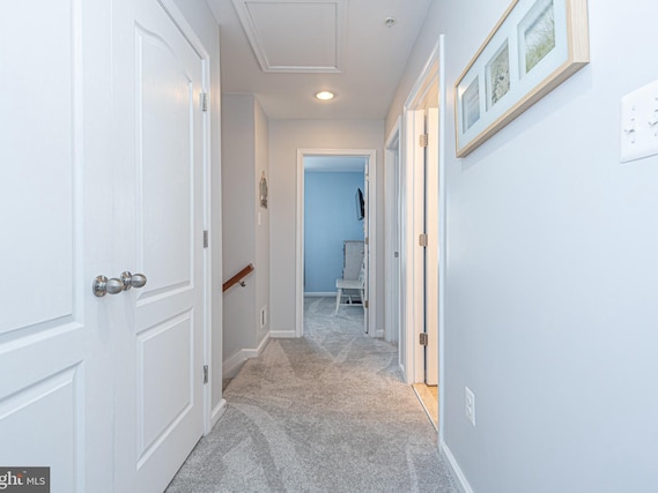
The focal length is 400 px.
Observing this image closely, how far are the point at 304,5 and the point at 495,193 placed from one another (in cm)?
157

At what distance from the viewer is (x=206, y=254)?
203cm

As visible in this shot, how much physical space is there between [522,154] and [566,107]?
226 millimetres

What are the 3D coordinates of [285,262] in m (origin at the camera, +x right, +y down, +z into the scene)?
(-0.46, 0.17, 4.18)

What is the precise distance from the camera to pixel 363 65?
2.85 m

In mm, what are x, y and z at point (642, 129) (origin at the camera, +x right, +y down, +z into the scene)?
(498, -186, 619)

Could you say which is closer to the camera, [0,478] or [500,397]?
[0,478]

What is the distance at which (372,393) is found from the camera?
2.63 meters

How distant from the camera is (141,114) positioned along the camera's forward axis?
4.57 ft

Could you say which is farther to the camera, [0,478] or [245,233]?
[245,233]

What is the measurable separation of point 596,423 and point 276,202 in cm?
367

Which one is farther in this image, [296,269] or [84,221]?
[296,269]

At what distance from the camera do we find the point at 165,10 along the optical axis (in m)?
1.59

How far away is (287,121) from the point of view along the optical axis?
13.6 ft

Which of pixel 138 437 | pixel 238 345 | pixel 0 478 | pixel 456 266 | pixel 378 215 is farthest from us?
pixel 378 215

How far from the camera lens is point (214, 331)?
2.23 m

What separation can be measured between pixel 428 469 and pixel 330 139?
324 centimetres

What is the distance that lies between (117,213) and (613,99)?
1.29 metres

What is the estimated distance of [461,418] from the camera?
5.15 ft

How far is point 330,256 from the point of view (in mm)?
7373

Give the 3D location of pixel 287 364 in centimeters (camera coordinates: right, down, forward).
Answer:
(-34, 97, 327)

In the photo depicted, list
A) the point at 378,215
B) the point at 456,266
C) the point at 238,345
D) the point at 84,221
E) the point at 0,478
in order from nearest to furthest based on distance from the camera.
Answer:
the point at 0,478, the point at 84,221, the point at 456,266, the point at 238,345, the point at 378,215

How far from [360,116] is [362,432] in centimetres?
303
